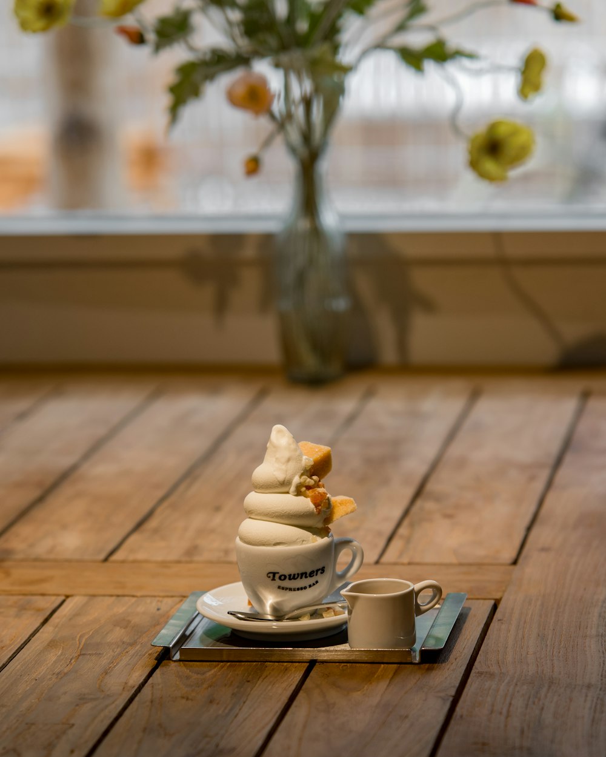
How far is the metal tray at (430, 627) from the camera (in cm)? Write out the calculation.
Endpoints: (162, 627), (454, 627)
Real span: about 24.7 cm
Span in pixels = 454 - 162 = 292 px
Focal length: about 2290 px
Distance from the camera = focal length * real span / span in pixels = 2290 * 24.7 / 292 = 193.7 cm
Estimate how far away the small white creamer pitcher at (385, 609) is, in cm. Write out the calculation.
Endpoints: (340, 593), (442, 593)
Real span: about 8.5 cm
Span in pixels = 442 - 340 = 102 px
Distance from the camera = focal length * real span / span in pixels = 2290 * 8.5 / 102 = 190.8 cm
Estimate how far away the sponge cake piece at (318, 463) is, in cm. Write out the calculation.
Endpoints: (320, 444), (320, 480)
Real span: about 3.0 cm
Span in pixels = 480 - 444 = 36 px
Distance from the camera = focal length * real span / span in pixels = 2290 * 3.0 / 36 = 190.8 cm
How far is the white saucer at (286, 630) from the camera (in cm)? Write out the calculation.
Endpoints: (202, 595), (332, 634)
Real span: about 11.5 cm
Span in pixels = sqrt((332 - 202)^2 + (634 - 595)^2) = 136 px
Distance from the camera = focal length * real span / span in pixels = 2290 * 11.5 / 136 = 193.6 cm
